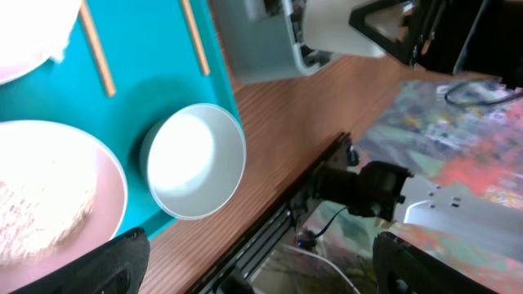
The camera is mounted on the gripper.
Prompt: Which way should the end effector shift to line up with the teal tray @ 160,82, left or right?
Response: left

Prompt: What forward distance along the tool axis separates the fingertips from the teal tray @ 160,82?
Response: 21.1 cm

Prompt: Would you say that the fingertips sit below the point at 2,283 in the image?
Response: no

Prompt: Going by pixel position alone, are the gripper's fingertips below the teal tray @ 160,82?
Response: yes

